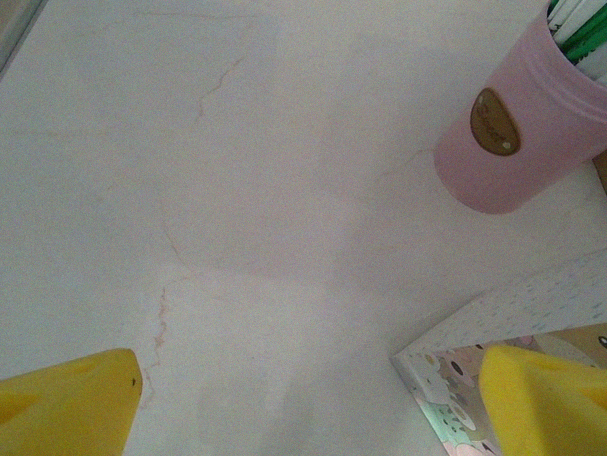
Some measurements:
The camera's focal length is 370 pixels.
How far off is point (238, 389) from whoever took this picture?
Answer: I'd say 26.8 cm.
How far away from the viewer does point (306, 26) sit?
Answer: The camera is 42.1 cm from point (306, 26).
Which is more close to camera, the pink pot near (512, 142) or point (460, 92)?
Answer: The pink pot near (512, 142), it seems.
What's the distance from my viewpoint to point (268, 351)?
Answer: Depth: 28.1 cm.
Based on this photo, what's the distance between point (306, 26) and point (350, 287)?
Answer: Approximately 30.1 cm.
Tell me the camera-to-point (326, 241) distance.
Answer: Close to 32.2 cm.
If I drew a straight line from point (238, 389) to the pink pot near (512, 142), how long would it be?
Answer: About 27.3 cm apart.
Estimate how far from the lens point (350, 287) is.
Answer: Maybe 30.9 cm.
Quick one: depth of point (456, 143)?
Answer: About 33.3 cm.
